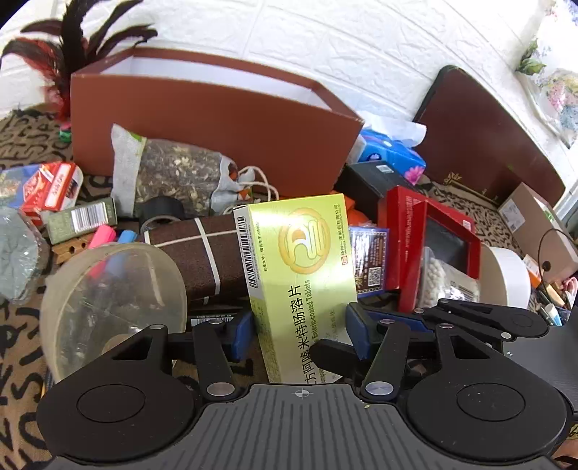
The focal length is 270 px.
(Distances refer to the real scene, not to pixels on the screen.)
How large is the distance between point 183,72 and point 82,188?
22.2 centimetres

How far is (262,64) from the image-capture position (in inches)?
12.62

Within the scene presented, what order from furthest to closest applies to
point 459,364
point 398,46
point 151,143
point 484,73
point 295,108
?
point 484,73 > point 398,46 > point 295,108 > point 151,143 > point 459,364

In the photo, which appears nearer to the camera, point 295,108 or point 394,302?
point 295,108

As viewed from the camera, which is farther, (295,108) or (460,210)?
(460,210)

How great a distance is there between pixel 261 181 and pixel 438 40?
0.40 meters

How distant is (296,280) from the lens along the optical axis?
0.14 meters

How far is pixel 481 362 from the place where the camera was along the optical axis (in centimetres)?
6.1

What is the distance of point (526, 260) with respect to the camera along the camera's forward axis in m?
0.45

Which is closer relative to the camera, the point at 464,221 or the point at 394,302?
the point at 394,302

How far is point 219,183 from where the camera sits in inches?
8.21

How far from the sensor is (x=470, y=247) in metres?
0.26

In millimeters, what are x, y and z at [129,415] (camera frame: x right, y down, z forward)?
(-40, 39, 44)

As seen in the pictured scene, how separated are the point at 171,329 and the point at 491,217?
2.310 feet

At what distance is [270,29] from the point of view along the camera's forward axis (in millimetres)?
282

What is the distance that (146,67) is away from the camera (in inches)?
10.68

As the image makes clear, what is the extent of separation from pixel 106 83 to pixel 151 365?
0.703 feet

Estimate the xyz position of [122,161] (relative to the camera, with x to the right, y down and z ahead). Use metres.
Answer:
(-0.133, -0.063, 0.163)

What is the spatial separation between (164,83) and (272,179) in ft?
0.46

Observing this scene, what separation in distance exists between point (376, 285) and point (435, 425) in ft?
0.62

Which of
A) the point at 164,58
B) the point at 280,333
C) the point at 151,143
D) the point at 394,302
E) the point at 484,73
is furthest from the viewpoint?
the point at 484,73

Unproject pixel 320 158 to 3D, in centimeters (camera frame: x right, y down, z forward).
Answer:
(2.0, -8.7, 25.9)

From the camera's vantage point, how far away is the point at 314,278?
0.464 feet
